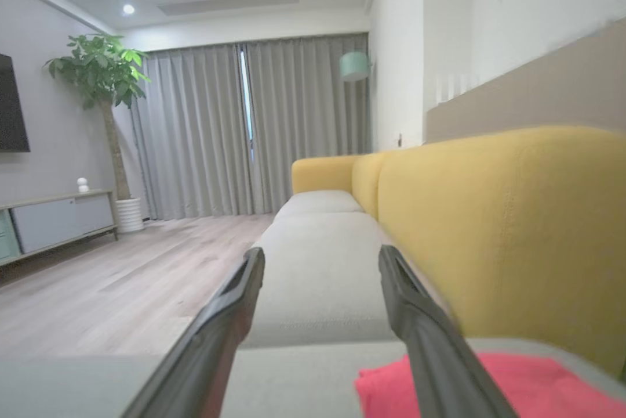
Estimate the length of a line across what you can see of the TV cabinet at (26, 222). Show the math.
Physical size ≈ 36.9 cm
Endpoints: (23, 201), (32, 255)
Apparent size = √((32 − 23)² + (255 − 201)²) = 55 px
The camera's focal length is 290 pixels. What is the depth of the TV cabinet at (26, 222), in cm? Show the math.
Distance = focal length × physical size / apparent size = 290 × 36.9 / 55 = 194.6 cm
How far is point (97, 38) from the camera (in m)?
2.546
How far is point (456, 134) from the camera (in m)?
1.296
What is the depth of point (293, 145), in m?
3.539
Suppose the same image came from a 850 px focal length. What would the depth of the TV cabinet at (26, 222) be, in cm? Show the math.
Distance = focal length × physical size / apparent size = 850 × 36.9 / 55 = 570.3 cm
